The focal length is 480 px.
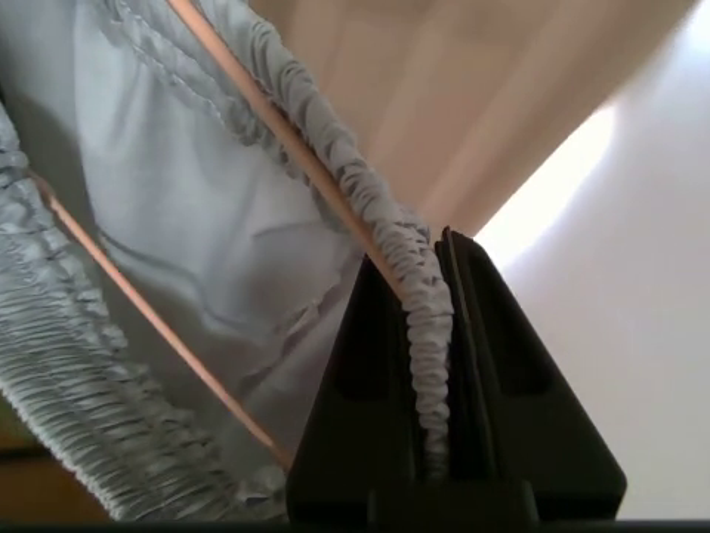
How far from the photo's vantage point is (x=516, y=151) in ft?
3.450

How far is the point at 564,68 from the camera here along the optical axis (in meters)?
0.862

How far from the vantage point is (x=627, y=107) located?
0.825 m

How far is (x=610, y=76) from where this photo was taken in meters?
0.836

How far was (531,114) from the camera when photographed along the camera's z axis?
953 mm

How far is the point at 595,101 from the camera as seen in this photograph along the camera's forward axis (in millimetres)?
874

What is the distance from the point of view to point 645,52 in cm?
78.5

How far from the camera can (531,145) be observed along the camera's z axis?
1016mm
